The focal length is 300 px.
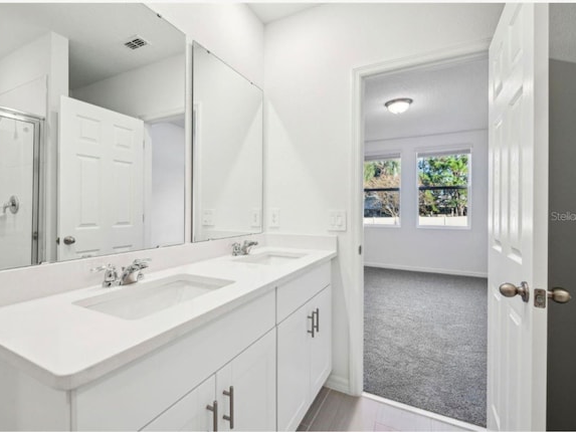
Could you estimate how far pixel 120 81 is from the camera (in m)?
1.26

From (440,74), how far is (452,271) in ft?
11.3

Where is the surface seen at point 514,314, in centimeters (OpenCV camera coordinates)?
(82, 36, 112)

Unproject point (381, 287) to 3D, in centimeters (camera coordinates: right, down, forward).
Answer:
(132, 102, 428)

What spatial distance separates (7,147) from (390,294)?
393 centimetres

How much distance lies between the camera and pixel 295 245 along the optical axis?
2.04 m

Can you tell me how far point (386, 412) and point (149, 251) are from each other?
5.06 feet

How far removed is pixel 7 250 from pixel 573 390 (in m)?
2.04

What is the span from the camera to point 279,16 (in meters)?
2.09

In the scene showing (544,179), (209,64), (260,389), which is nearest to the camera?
(544,179)

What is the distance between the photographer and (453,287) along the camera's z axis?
431cm

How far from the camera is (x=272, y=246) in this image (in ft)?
6.93

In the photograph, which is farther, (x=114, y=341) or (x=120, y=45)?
(x=120, y=45)

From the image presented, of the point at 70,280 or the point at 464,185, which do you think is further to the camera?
the point at 464,185

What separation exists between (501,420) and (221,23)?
2425mm

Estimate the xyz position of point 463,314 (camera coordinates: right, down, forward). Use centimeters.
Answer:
(185, 104, 322)

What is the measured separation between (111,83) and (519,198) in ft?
5.28

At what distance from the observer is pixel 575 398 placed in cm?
117

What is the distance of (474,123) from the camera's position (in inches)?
180

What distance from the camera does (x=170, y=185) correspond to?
1.48m

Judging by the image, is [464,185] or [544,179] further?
[464,185]

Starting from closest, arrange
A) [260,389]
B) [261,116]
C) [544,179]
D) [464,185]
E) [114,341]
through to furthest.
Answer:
[114,341] → [544,179] → [260,389] → [261,116] → [464,185]

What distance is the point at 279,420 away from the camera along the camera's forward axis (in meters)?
1.25
